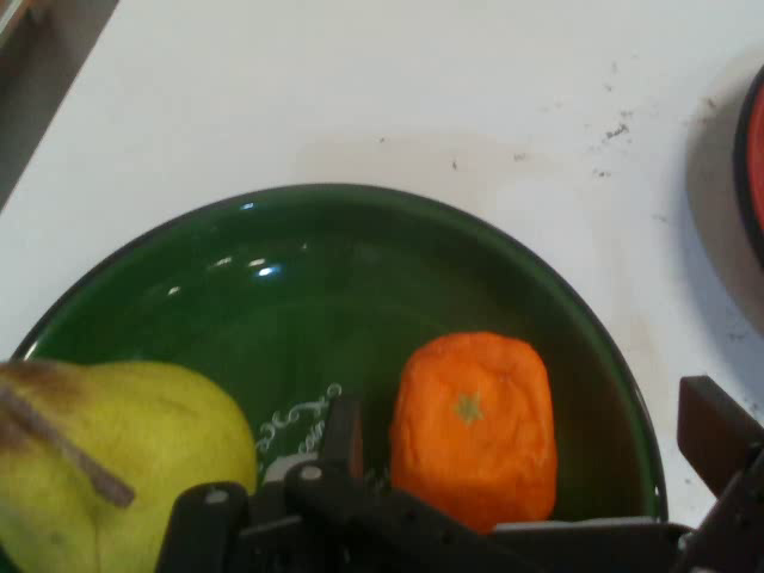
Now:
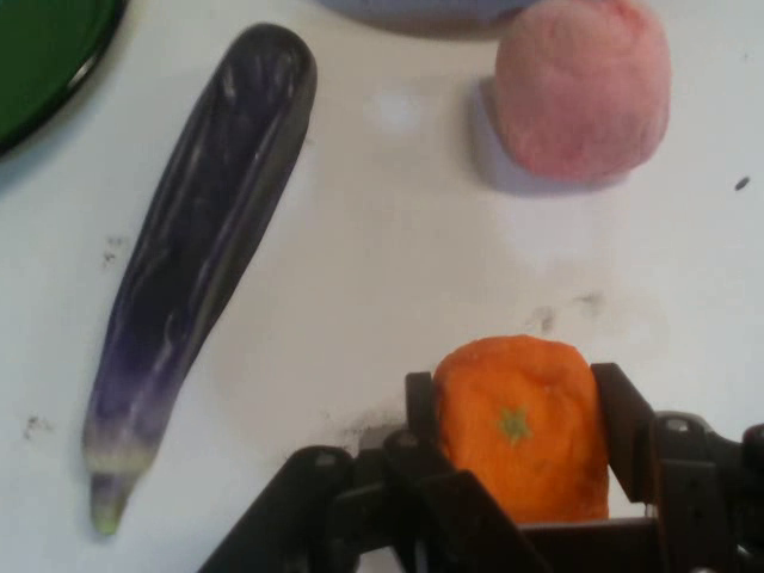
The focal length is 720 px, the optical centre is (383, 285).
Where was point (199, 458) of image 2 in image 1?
out of view
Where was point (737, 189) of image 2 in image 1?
out of view
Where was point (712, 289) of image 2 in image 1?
out of view
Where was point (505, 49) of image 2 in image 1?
out of view
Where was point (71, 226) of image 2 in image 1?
out of view
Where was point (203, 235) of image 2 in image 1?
out of view
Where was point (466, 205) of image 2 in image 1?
out of view
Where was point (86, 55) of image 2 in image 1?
out of view
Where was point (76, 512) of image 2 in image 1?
out of view
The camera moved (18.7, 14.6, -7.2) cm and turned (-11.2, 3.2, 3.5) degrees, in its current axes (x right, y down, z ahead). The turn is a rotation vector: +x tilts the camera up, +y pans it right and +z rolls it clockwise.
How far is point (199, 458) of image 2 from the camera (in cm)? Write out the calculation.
Same point in image 1: out of view, so can't triangulate
Depth ~ 27.3 cm
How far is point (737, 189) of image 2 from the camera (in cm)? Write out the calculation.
Same point in image 1: out of view, so can't triangulate
Depth ~ 30.9 cm
